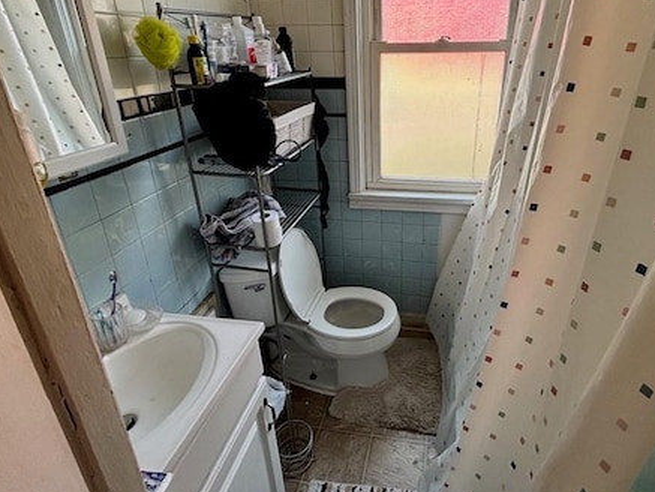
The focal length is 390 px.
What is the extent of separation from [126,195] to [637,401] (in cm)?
125

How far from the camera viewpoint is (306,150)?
1.93 metres

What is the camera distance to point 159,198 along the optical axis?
133cm

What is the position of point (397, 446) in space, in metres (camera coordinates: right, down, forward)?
(0.30, 0.81, 1.69)

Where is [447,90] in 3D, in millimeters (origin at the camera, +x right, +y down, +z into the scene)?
(578, -745, 1738)

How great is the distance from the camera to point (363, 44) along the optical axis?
1.69m

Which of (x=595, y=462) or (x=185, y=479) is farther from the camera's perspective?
(x=185, y=479)

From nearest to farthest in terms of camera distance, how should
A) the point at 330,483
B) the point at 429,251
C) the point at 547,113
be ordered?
the point at 547,113 < the point at 330,483 < the point at 429,251

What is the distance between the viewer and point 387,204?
195 cm

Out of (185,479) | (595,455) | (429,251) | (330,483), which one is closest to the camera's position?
(595,455)

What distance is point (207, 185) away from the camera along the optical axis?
5.14 feet

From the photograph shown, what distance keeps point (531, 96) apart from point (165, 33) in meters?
1.02

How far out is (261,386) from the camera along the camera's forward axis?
1198 mm

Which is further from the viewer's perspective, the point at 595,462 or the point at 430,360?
the point at 430,360

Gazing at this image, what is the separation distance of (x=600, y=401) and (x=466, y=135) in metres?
1.53

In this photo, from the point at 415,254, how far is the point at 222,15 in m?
1.39

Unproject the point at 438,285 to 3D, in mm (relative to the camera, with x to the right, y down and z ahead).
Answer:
(590, 199, 2018)

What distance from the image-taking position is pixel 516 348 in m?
0.85

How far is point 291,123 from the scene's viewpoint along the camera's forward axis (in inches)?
57.5

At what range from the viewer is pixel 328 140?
1.90 meters

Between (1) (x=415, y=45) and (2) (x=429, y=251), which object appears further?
(2) (x=429, y=251)

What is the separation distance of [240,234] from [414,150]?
0.97 metres

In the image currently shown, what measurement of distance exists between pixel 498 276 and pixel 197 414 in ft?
2.73
